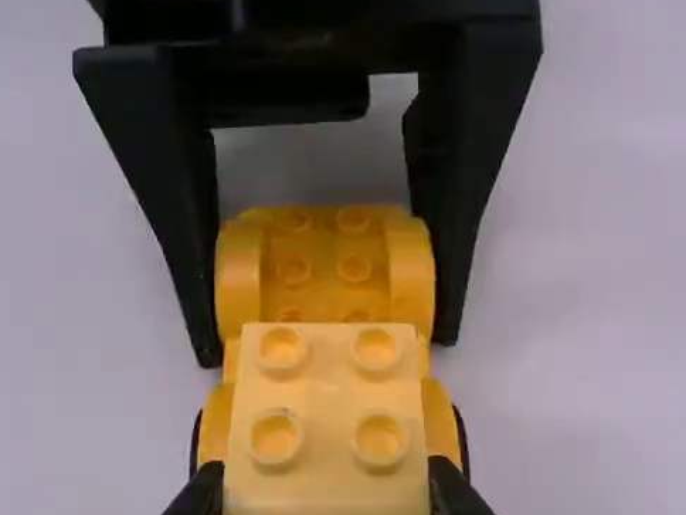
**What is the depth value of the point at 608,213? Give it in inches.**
7.5 inches

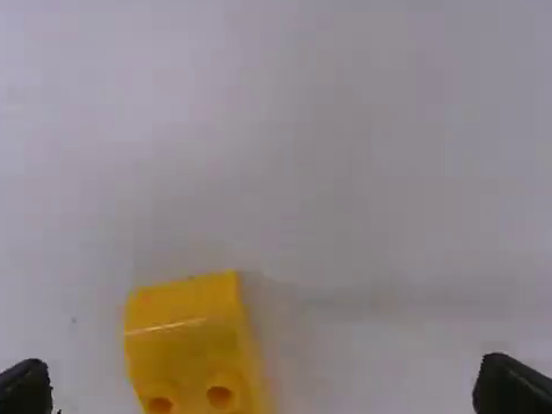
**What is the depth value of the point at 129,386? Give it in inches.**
5.2 inches

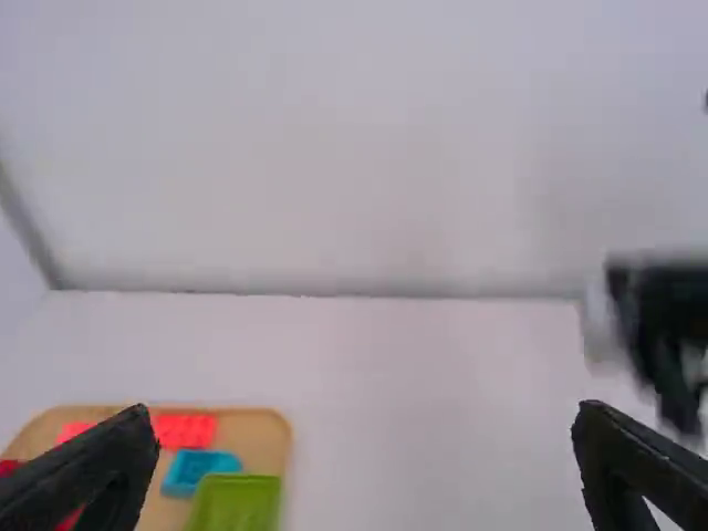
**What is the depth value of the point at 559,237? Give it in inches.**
20.9 inches

